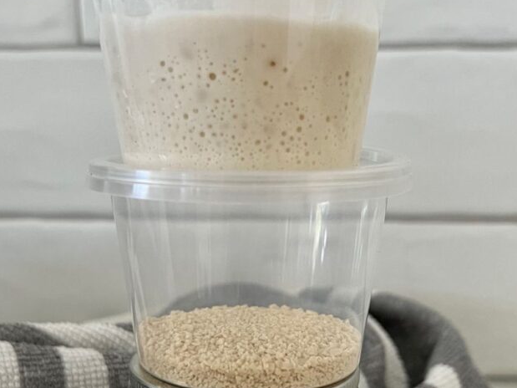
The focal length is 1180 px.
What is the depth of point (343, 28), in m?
0.401
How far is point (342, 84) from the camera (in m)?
0.403
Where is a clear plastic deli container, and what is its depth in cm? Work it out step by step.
Location: (240, 34)
Edge pixels: (102, 37), (379, 31)
Size in the image = sqrt((379 - 102)**2 + (37 - 31)**2) = 277 px
True size ~ 9.3 cm
Depth = focal length * true size / size in the image = 1180 * 9.3 / 277 = 39.6 cm
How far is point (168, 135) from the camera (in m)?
0.405
